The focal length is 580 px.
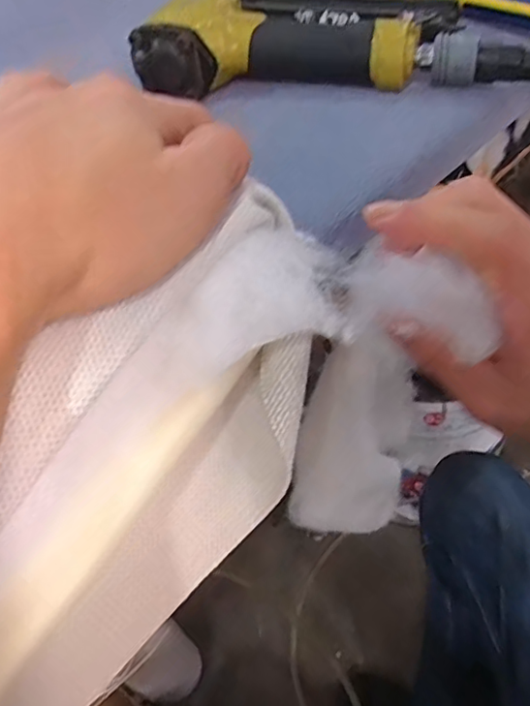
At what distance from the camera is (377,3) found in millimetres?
421

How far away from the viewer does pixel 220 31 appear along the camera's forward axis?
38.2 centimetres

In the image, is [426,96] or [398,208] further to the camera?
[426,96]

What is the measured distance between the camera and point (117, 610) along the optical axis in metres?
0.227

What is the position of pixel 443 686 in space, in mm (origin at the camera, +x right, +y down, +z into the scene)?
(192, 357, 598)

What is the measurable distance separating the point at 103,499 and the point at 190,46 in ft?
0.965

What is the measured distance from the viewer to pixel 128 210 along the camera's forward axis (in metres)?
0.172

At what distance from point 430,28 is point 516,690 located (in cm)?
53.9

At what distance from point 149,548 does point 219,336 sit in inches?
3.72

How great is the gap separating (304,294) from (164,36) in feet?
0.823

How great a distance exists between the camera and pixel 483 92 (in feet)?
1.191

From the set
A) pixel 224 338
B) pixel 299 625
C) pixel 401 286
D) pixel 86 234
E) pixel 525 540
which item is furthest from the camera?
pixel 299 625

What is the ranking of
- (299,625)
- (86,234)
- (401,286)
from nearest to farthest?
(86,234)
(401,286)
(299,625)

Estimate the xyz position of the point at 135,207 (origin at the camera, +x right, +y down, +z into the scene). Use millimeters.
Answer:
(-36, -41, 173)

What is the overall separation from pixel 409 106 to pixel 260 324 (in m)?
0.236

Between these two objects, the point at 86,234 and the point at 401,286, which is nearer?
the point at 86,234

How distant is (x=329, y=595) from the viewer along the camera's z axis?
0.860 metres

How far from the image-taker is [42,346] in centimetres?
17.5

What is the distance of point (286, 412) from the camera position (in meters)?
0.237

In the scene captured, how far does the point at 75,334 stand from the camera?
178mm

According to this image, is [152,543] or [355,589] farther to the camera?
[355,589]

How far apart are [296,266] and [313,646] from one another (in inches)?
29.31

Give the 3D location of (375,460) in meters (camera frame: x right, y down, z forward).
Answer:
(0.065, 0.062, 0.330)
